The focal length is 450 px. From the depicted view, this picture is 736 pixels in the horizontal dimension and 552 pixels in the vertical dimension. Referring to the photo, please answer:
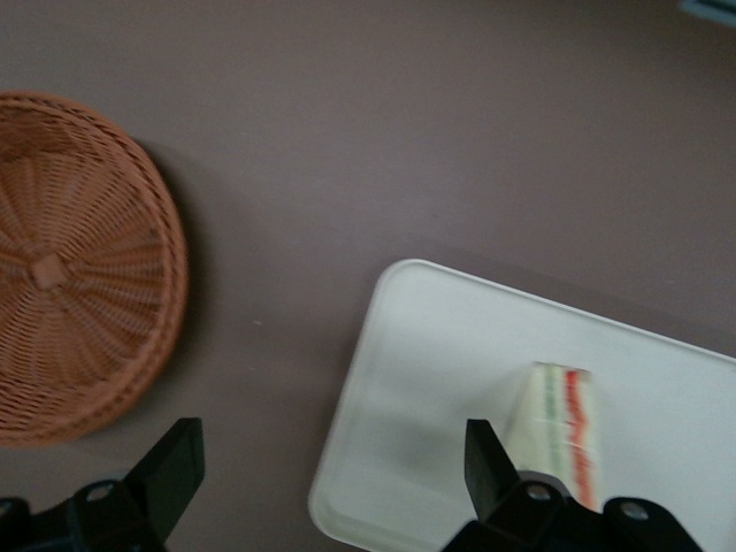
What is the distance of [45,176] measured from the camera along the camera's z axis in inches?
15.94

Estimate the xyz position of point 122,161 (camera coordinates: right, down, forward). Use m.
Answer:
(-0.212, -0.103, 0.378)

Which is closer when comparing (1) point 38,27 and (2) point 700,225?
(2) point 700,225

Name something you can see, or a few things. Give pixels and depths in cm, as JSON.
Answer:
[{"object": "sandwich", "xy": [557, 432], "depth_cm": 33.5}, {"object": "tray", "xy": [460, 358], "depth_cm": 39.9}, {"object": "empty basket", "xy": [69, 266], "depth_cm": 40.4}]

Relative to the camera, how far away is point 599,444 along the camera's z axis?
39.6 cm

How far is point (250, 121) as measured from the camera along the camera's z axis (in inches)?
15.93

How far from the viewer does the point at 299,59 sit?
1.315ft

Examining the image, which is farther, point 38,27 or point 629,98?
point 38,27

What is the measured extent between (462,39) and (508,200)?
148 mm

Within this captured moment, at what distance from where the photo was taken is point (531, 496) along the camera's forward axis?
0.102 meters

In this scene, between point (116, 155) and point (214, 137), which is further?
point (214, 137)

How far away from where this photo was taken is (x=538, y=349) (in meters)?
0.395

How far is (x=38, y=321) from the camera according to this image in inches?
16.05

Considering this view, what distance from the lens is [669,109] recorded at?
384 millimetres

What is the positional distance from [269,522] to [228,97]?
0.396 metres

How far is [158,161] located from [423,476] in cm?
37.8

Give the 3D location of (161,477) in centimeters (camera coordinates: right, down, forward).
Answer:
(-5.6, 5.2, 11.8)

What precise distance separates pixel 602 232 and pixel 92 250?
45.6cm
